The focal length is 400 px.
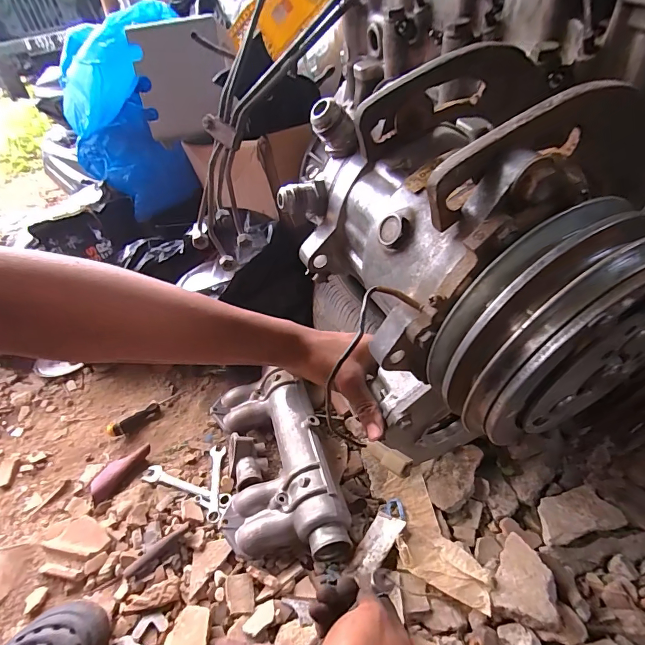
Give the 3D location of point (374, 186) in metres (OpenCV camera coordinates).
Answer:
(0.032, -0.081, 0.243)

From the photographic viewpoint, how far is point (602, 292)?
0.483 ft

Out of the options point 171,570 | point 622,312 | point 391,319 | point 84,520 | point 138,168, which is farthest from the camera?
point 138,168

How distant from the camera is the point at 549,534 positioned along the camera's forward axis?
0.500 m

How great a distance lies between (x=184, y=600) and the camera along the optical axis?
0.511 metres

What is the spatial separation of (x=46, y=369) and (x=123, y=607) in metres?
0.597

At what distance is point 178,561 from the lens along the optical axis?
0.555 meters

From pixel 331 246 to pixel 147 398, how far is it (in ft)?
2.260

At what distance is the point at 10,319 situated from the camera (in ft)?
0.931

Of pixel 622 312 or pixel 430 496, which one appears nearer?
pixel 622 312

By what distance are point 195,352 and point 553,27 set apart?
16.15 inches

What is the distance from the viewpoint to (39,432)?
77.8 cm

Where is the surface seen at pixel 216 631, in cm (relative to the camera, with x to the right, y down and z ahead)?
(-13.1, 38.4, 47.7)

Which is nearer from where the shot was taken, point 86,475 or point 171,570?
point 171,570

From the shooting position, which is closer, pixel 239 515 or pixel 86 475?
pixel 239 515

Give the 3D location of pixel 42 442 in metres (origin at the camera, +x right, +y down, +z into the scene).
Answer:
(-0.531, 0.230, 0.754)

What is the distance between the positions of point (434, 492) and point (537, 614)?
0.601 ft

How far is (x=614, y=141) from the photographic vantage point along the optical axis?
1.096 ft

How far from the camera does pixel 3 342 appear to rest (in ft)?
0.970

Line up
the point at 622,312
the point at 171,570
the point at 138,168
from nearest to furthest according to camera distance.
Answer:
1. the point at 622,312
2. the point at 171,570
3. the point at 138,168

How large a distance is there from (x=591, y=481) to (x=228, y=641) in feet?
1.797

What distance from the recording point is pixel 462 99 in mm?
237

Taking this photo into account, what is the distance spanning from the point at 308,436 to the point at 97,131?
0.936 meters
